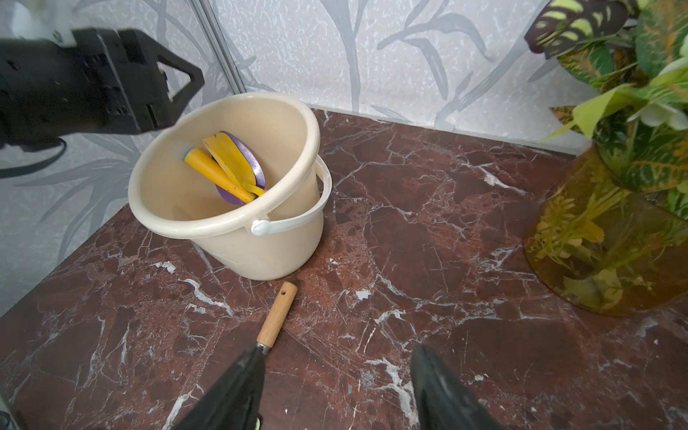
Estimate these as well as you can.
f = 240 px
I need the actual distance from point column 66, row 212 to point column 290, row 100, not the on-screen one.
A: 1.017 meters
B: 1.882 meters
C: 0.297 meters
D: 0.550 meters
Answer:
D
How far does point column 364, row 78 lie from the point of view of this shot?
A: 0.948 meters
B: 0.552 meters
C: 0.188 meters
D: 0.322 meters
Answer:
B
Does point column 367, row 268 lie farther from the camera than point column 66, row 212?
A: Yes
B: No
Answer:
B
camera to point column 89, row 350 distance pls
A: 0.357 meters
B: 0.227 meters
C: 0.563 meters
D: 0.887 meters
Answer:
A
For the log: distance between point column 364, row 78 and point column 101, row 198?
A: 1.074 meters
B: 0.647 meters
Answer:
B
